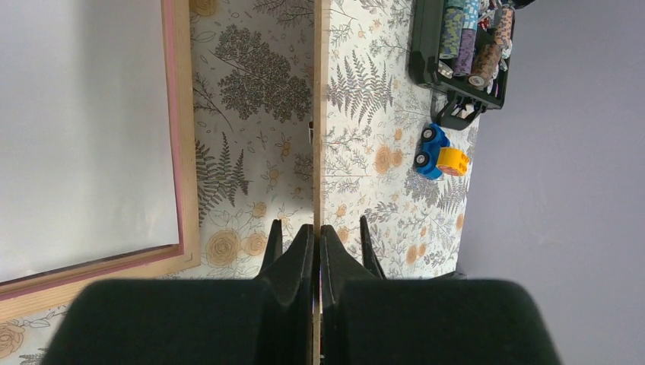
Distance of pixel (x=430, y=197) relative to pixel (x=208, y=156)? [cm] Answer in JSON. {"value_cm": 47.1}
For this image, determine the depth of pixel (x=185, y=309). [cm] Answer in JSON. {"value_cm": 3.1}
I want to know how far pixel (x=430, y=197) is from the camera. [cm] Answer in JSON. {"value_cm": 65.4}
